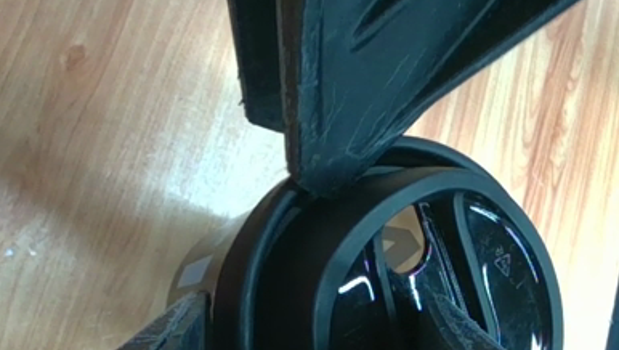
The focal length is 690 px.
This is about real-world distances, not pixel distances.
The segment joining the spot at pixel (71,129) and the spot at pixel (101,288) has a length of 5 centimeters.
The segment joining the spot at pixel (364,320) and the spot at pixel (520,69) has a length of 21 centimeters.
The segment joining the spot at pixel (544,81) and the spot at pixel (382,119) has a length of 21 centimeters.
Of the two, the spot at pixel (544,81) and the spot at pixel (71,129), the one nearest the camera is the spot at pixel (71,129).
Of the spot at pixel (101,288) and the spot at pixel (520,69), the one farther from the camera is the spot at pixel (520,69).
